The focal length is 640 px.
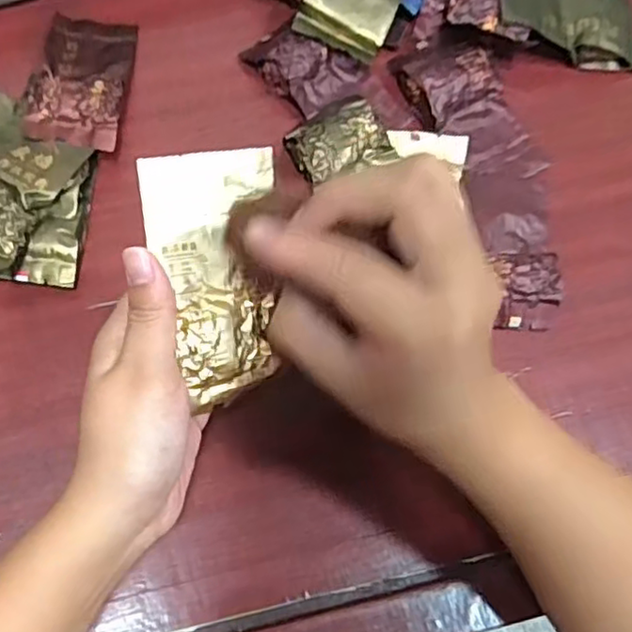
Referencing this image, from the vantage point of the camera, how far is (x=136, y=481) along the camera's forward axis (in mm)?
241

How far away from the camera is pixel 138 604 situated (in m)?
0.31

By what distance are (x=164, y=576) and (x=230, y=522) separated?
0.05 metres

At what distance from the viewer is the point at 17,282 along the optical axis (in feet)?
1.20

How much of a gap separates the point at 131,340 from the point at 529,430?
0.18m

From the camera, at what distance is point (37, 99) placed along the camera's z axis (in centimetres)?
39.3

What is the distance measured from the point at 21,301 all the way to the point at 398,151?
25.2cm

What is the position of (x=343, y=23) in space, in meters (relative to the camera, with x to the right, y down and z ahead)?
(0.011, -0.180, 0.463)

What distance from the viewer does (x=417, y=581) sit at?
34.7cm

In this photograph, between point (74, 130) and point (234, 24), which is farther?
point (234, 24)

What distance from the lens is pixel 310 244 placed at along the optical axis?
245mm

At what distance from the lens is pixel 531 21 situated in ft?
1.60

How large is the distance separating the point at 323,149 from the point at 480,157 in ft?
0.35

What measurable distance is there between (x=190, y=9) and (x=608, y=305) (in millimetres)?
338

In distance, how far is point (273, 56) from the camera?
45.3 cm

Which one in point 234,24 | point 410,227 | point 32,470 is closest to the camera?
point 410,227

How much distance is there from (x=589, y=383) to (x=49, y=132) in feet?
1.17

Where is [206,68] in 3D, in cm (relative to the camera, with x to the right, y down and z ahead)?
(-7.9, -16.2, 46.5)

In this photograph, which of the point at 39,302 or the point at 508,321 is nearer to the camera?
the point at 39,302

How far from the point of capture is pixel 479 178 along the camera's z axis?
0.46 m

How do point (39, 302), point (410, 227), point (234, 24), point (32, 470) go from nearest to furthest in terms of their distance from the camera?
point (410, 227) < point (32, 470) < point (39, 302) < point (234, 24)

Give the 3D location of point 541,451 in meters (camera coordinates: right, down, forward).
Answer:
(0.099, 0.064, 0.310)
